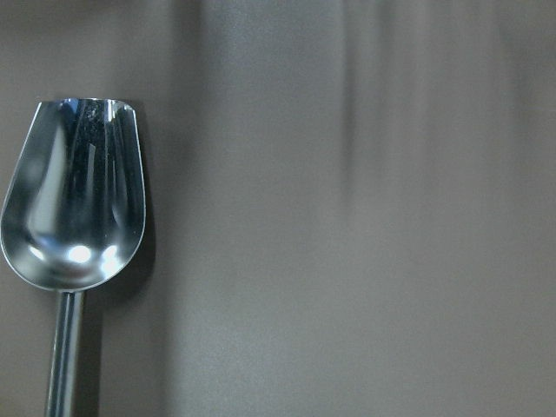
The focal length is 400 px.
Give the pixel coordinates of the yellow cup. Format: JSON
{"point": null}

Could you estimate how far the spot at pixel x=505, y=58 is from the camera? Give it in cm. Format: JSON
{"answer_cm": 35}

